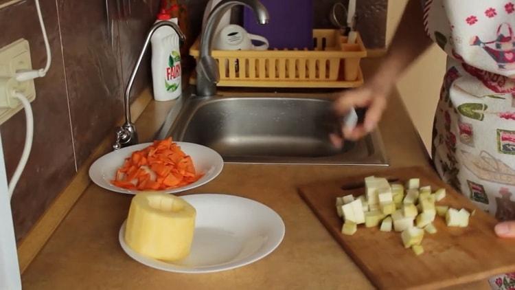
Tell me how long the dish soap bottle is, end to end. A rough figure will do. At full length, the dish soap bottle measures close to 0.2 m.
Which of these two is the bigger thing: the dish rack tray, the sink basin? In the comparison of the dish rack tray and the sink basin, the larger is the sink basin.
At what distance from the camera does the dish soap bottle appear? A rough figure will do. The camera depth at the dish soap bottle is 2.1 m.
